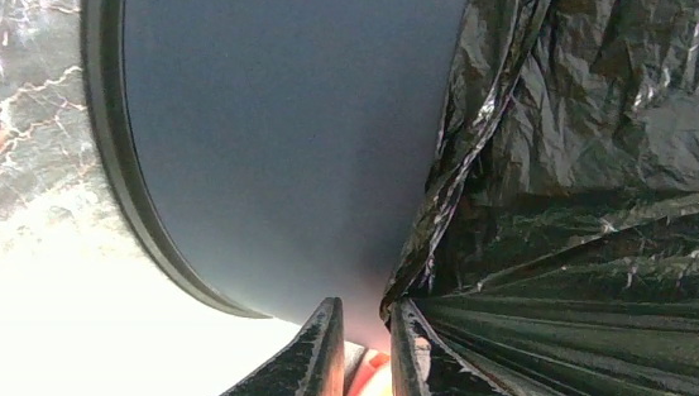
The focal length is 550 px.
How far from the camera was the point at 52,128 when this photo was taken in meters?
0.17

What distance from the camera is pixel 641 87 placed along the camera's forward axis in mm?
106

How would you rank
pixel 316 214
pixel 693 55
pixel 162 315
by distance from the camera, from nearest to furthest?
pixel 693 55 < pixel 316 214 < pixel 162 315

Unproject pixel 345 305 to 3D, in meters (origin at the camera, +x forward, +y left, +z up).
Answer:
(0.164, 0.001, -0.033)

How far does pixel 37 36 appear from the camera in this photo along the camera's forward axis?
0.16m

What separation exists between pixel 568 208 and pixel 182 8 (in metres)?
0.12

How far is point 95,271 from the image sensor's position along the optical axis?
18.6 centimetres

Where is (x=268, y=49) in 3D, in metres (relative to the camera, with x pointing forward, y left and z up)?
(0.145, 0.021, 0.038)

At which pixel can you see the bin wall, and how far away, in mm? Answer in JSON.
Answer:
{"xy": [271, 127], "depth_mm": 150}

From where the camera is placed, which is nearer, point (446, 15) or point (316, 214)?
point (446, 15)

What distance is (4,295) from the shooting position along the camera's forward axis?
0.532 feet

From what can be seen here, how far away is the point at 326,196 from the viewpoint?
14.9 centimetres

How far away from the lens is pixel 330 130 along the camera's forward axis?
14.2 centimetres

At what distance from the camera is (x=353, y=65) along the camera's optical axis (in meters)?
0.13

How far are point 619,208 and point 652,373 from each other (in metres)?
0.04

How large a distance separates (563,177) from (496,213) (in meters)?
0.02

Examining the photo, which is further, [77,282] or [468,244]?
[77,282]

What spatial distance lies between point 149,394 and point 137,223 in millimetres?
71
